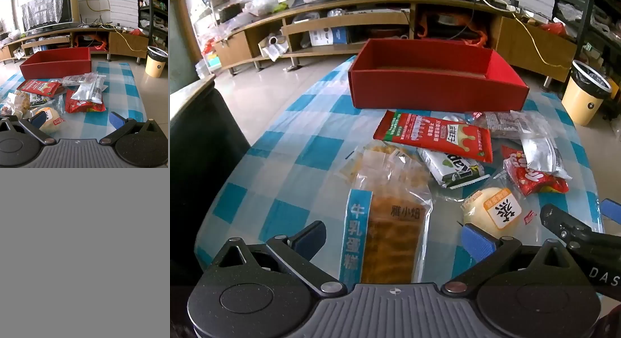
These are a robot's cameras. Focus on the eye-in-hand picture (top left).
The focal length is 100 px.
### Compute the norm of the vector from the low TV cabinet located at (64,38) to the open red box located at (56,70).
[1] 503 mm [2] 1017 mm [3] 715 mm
[3] 715 mm

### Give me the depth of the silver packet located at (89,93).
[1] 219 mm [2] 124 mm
[1] 219 mm

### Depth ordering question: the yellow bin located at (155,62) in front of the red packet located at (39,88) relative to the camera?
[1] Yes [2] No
[2] No

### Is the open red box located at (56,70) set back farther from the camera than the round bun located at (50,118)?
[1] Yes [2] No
[1] Yes

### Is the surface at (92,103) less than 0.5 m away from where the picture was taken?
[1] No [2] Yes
[2] Yes

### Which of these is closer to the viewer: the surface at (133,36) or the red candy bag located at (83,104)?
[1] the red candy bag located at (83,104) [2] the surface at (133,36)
[1] the red candy bag located at (83,104)

